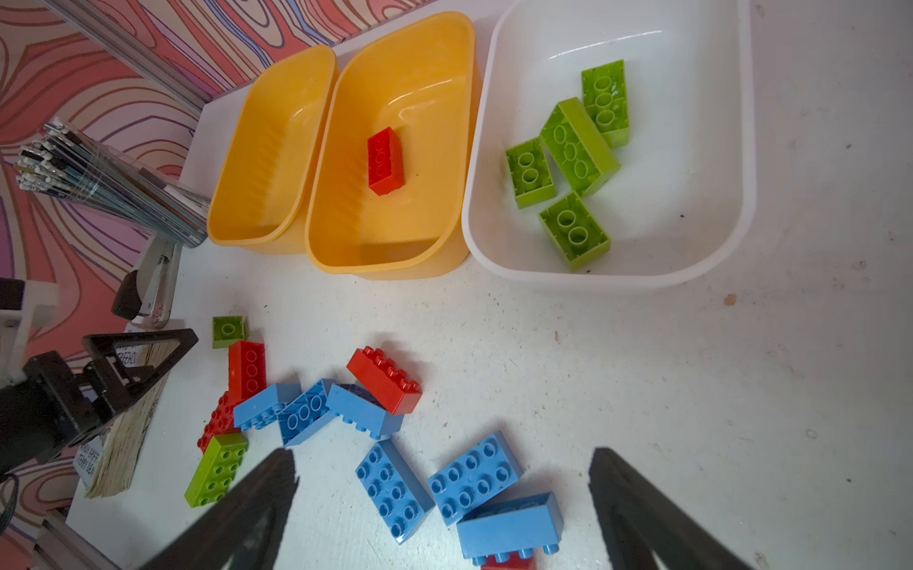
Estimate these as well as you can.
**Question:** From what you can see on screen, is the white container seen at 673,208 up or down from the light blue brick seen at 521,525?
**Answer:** up

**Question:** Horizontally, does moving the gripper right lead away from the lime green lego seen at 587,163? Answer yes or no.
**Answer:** No.

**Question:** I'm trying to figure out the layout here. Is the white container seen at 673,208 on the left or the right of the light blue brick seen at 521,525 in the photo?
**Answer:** right

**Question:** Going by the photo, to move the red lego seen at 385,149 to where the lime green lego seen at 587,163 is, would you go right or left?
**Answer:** right

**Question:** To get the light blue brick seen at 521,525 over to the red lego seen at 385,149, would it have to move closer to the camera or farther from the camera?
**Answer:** farther

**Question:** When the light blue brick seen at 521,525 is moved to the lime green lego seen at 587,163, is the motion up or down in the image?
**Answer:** up

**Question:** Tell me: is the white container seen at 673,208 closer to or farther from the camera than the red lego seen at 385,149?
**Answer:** closer

